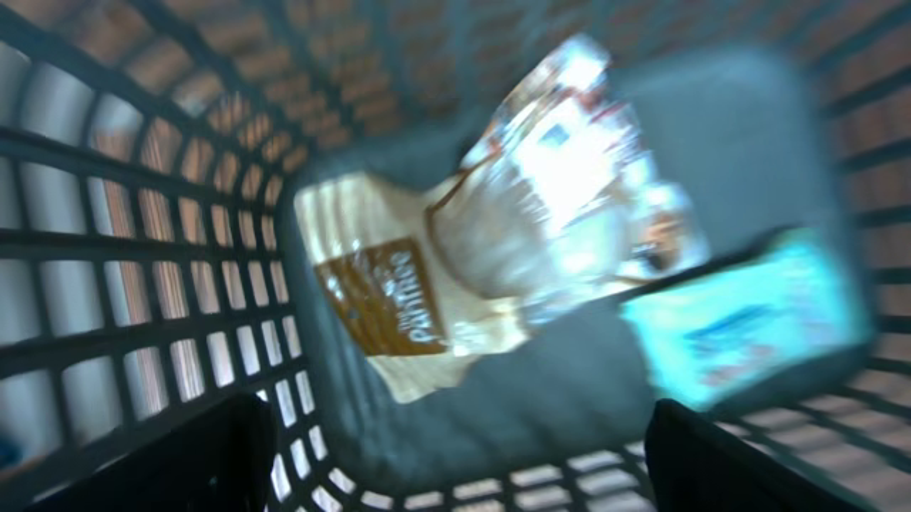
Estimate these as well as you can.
(1) What lateral offset separates the brown-and-white packet at column 386, row 305 from the gripper's fingertips?
Solution: It's 4.7cm to the left.
(2) To get my fingers lined up with the basket at column 130, row 286, which way and how far do I move sideways?
Solution: From here, 12.7cm to the left.
(3) Tell me whether the cyan packet at column 748, row 320 sits left of the fingers.
Solution: no
(4) how far ahead along the gripper direction is the brown-and-white packet at column 386, row 305
Solution: 19.0cm ahead.
